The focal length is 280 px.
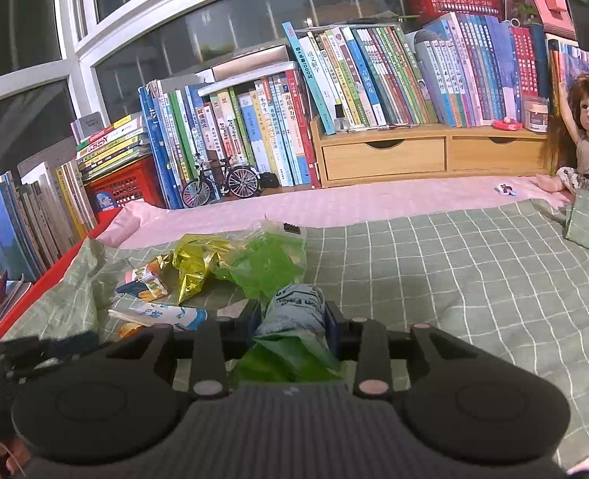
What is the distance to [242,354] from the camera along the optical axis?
0.092 metres

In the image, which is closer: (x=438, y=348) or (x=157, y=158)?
(x=438, y=348)

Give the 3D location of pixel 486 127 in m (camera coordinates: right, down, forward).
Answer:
(0.373, -0.216, 0.428)

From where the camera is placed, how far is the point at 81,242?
18.46 inches

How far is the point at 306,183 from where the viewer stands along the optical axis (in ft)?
1.909

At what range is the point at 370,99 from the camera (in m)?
0.497

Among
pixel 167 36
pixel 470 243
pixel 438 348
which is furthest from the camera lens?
pixel 167 36

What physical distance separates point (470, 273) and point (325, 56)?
46.2 centimetres

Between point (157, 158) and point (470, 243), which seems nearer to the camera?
point (470, 243)

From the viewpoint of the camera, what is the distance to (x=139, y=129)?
0.521m

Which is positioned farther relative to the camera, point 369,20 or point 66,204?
point 66,204

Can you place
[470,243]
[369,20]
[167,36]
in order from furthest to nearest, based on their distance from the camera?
1. [167,36]
2. [369,20]
3. [470,243]

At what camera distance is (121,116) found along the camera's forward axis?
2.676 ft

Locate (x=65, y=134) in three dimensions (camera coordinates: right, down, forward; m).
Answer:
(-0.748, -0.340, 0.656)

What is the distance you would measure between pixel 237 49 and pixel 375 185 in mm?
575

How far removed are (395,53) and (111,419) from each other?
0.606 meters

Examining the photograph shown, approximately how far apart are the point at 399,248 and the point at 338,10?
0.669 m

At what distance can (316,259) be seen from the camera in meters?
0.339

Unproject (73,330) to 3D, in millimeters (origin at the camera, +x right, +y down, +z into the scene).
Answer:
(-307, 127, 291)

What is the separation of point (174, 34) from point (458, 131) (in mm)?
830

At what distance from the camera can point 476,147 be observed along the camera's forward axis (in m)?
0.436

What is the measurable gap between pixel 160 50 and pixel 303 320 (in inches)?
37.90

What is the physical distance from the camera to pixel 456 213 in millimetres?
356
